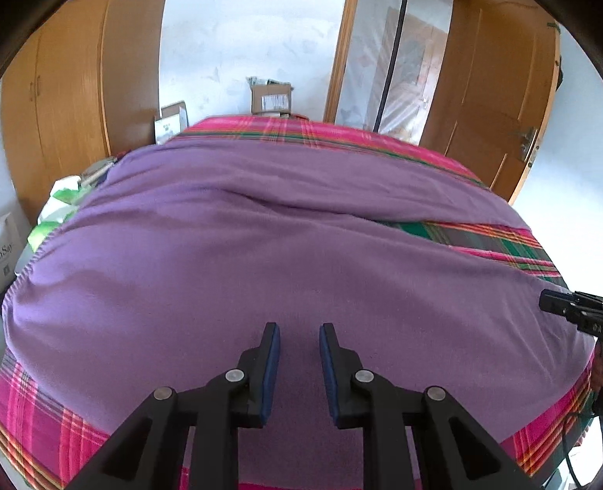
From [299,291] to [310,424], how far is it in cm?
7.9

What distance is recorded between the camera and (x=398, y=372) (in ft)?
0.369

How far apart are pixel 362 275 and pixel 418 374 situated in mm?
77

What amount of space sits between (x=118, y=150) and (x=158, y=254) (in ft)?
3.135

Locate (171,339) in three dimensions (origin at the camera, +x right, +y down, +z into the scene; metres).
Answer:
(-0.072, 0.050, 0.109)

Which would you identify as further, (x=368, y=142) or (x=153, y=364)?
(x=368, y=142)

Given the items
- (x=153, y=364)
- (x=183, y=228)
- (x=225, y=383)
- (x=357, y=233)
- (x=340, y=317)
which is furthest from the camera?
(x=357, y=233)

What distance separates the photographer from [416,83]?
1300 millimetres

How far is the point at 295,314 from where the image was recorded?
0.133m

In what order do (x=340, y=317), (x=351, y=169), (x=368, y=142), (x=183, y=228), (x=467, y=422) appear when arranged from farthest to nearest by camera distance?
(x=368, y=142), (x=351, y=169), (x=183, y=228), (x=340, y=317), (x=467, y=422)

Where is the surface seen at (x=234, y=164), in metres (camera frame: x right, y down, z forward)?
(-0.073, -0.090, 0.245)

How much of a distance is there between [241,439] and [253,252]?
0.379 ft

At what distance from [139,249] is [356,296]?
15.9 centimetres

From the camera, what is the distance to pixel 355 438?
84 millimetres

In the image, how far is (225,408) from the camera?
0.056 metres

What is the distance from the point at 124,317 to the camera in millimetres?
110

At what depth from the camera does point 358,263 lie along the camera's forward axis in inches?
6.61

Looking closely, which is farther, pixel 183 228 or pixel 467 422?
pixel 183 228

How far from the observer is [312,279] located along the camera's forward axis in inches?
6.00

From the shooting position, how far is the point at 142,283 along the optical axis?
0.130 m

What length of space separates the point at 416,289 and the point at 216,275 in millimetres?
139

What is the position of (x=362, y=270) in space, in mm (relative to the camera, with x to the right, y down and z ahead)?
(43, 18, 164)

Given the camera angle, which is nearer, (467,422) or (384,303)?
(467,422)
